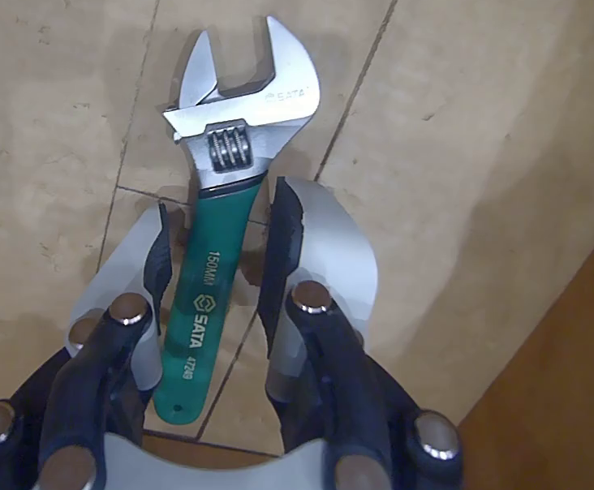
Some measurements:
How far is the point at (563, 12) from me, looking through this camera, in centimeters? 11.5 cm
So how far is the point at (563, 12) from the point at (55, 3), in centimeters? 14.2 cm
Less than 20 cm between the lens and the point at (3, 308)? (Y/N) Y
